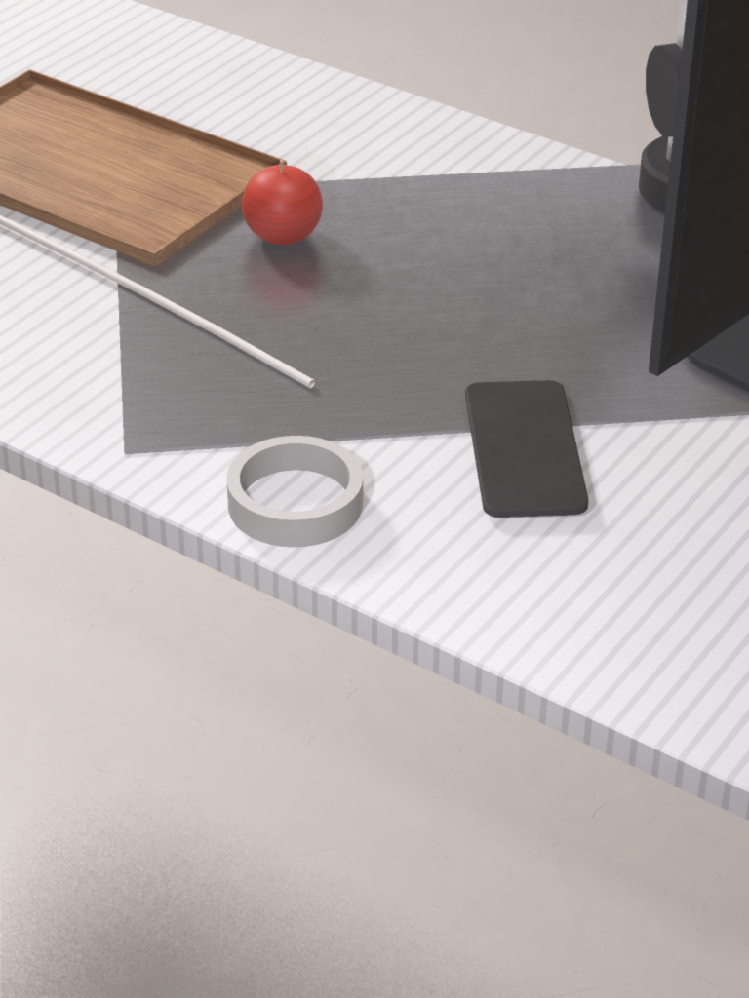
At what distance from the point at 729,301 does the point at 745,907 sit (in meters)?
1.14

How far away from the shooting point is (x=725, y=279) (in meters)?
1.46

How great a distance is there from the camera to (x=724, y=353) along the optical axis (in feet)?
5.36

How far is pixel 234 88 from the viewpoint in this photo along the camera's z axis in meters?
1.98

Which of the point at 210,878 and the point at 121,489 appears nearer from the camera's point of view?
the point at 121,489

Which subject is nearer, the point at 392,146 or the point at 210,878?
the point at 392,146

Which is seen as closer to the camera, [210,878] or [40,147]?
[40,147]

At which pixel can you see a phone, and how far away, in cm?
[525,449], 154.2 cm

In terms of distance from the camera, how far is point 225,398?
160.2 centimetres

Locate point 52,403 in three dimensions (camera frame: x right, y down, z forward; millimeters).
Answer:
(-238, -71, 1601)

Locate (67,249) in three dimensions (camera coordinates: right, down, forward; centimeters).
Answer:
(-24.7, -20.0, 174.7)

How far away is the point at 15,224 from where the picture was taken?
5.828ft

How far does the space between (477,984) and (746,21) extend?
131.0 cm

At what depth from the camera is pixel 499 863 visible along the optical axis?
8.154ft

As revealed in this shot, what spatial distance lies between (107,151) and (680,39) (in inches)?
19.67

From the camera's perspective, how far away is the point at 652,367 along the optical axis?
4.771 feet

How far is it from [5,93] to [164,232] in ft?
0.93

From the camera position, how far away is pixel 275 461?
1.53 meters
